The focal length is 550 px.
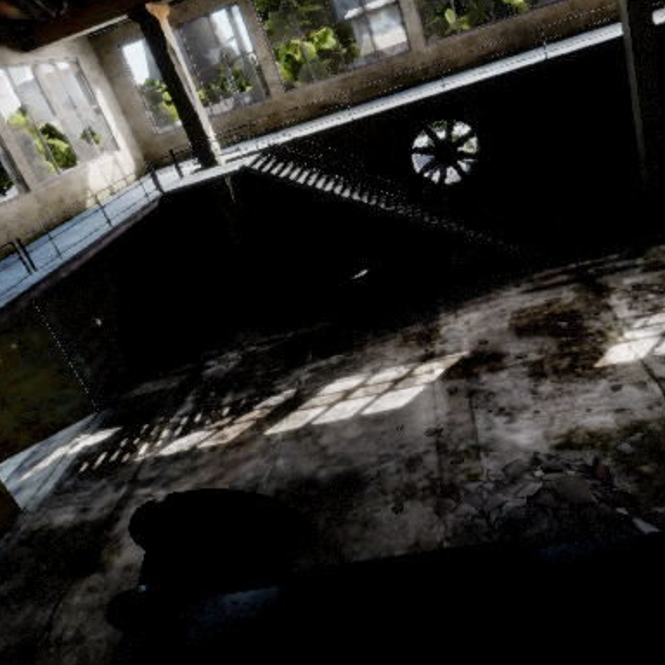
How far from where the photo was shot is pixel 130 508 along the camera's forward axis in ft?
32.3

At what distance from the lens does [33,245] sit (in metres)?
11.4

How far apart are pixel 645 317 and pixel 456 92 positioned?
651 cm

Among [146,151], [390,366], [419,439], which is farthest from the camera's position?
[146,151]

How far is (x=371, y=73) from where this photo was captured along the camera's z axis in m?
14.4

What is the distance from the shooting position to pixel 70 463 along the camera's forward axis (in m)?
11.8

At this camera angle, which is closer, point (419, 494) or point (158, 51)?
point (419, 494)

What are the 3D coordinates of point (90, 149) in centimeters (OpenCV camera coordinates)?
(-2389, -1821, 5392)

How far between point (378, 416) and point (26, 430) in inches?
317

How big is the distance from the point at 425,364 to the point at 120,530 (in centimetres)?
577

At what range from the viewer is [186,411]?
1197 centimetres

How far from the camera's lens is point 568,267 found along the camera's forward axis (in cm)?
1166

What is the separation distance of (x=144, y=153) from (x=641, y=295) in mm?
13854

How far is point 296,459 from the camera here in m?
9.42

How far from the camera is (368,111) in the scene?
43.2 feet

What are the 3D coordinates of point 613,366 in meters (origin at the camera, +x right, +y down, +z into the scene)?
(4.42, 0.50, 8.66)

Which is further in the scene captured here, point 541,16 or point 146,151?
point 146,151

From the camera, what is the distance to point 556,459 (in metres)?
7.45

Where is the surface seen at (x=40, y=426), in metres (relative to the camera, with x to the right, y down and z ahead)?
(-6.38, 1.99, 12.82)

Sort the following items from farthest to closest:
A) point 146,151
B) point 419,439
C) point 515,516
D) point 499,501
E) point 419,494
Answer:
point 146,151 > point 419,439 > point 419,494 > point 499,501 > point 515,516

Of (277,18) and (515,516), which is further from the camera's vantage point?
(277,18)

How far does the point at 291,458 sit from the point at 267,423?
1.26 meters

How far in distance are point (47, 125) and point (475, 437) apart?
53741 millimetres
